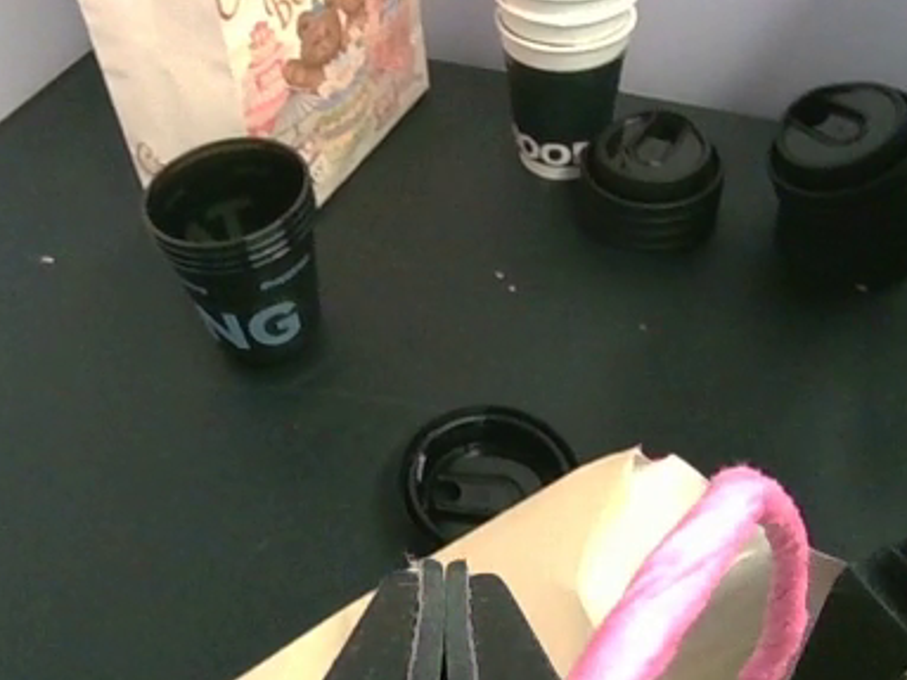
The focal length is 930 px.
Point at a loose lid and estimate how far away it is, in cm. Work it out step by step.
Location: (484, 467)
Edge pixels: (406, 502), (541, 422)
Apparent size = √((541 - 406)² + (502 - 422)²) = 157 px
Physical size ≈ 7.9 cm
Depth = focal length · physical size / apparent size = 930 · 7.9 / 157 = 46.8 cm
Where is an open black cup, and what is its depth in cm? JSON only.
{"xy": [235, 249], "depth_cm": 45.8}
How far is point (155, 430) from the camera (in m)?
0.52
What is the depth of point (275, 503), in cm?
47.6
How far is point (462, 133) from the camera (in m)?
0.69
